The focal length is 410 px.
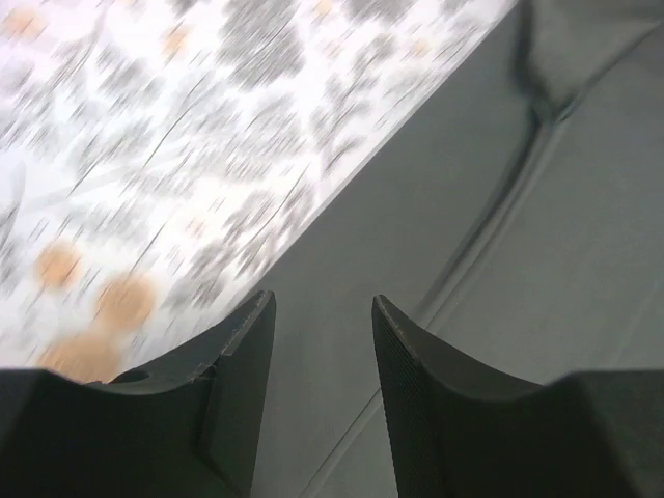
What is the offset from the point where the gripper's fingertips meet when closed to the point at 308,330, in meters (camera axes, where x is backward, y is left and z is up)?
(-0.095, 0.008, -0.029)

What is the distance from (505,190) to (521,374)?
131 mm

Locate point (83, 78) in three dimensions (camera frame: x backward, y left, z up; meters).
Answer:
(-0.223, 0.133, 0.097)

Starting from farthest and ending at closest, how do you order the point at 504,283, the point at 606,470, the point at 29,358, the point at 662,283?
1. the point at 662,283
2. the point at 504,283
3. the point at 29,358
4. the point at 606,470

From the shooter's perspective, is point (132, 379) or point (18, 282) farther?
point (18, 282)

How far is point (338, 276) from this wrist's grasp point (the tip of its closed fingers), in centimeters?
10.4

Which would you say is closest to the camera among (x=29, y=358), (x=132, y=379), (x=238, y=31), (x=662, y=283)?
(x=132, y=379)

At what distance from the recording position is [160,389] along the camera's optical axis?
61 millimetres

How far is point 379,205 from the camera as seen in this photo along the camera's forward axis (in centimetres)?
26.5

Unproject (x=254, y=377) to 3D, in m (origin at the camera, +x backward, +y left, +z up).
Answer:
(-0.114, 0.019, -0.035)

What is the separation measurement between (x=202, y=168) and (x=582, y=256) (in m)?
0.283

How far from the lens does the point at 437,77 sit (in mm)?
287

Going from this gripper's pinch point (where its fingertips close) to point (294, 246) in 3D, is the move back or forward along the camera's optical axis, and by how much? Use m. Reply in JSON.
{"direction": "forward", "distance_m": 0.097}

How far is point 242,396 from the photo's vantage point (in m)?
0.097

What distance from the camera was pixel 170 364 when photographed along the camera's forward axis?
81 millimetres

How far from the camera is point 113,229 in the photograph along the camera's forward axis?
0.720 ft

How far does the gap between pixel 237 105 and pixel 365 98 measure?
0.280 feet

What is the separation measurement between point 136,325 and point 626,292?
0.355 m

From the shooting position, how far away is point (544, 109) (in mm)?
301

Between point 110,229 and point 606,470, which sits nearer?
point 606,470

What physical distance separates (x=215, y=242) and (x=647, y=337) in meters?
0.340

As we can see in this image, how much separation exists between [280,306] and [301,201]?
65mm

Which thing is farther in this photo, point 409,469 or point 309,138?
point 309,138

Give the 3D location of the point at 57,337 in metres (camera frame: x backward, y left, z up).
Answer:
(-0.207, 0.137, -0.044)

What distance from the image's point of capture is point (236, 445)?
9.1 cm

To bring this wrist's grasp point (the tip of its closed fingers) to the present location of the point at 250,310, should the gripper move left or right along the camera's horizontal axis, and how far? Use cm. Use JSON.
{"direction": "left", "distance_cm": 2.0}

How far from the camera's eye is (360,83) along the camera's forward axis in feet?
0.886
